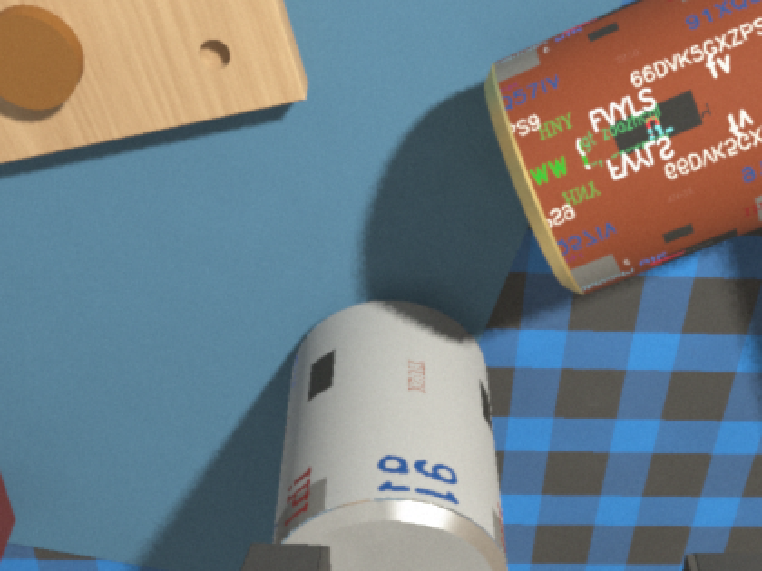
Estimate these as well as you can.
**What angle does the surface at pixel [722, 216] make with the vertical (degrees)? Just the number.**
68

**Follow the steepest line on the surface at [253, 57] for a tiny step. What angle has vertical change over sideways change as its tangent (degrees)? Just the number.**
0

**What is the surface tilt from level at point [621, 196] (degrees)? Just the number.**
10

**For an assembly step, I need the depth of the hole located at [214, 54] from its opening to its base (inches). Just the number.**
0.2

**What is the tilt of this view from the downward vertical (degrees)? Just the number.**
34

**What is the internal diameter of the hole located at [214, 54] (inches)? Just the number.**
0.4

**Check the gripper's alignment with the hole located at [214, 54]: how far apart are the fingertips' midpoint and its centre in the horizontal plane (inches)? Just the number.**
3.2

